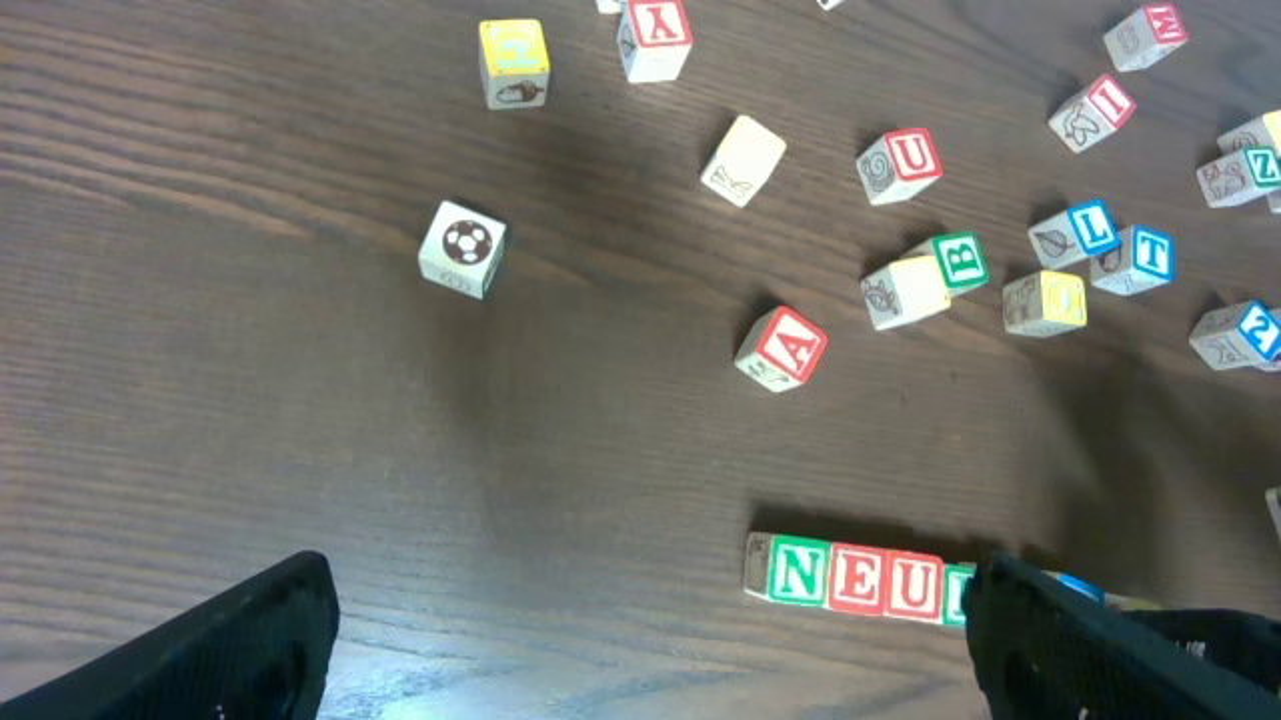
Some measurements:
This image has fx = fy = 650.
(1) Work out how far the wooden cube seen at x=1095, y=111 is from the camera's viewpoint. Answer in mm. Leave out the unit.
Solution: 405
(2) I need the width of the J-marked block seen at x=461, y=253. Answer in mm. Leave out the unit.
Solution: 33
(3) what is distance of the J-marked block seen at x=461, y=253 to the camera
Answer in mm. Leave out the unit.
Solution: 288
